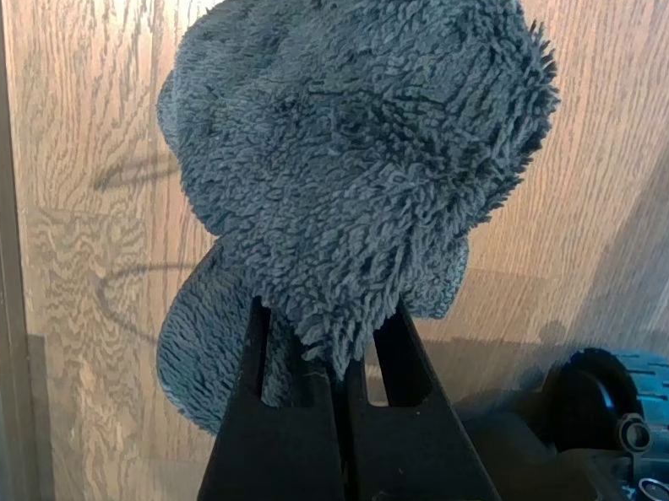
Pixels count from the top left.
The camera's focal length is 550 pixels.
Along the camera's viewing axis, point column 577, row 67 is 18.5 inches out.
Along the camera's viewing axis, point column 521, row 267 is 21.5 inches out.
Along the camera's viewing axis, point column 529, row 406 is 24.3 inches out.
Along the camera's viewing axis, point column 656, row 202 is 20.8 inches out.
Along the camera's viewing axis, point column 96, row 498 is 24.7 inches out.
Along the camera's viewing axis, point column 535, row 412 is 24.2 inches out.
